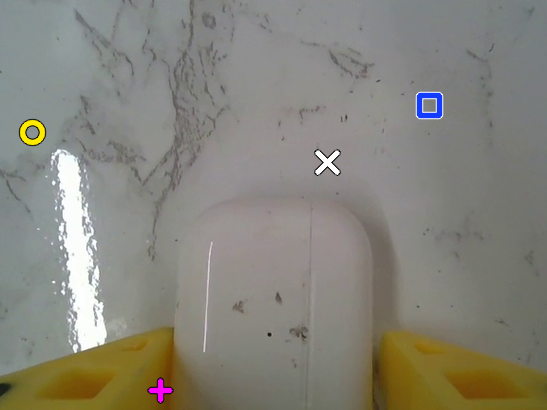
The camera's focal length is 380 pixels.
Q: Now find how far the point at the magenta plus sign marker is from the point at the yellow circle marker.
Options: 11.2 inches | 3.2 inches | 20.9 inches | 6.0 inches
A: 3.2 inches
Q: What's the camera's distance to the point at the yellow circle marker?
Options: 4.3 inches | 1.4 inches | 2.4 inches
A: 4.3 inches
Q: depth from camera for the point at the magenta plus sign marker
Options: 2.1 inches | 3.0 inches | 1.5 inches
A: 3.0 inches
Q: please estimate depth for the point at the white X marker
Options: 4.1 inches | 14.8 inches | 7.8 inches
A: 4.1 inches
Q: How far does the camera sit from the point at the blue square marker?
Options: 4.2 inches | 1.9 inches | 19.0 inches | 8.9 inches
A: 4.2 inches
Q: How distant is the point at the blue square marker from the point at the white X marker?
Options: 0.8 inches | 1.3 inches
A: 1.3 inches
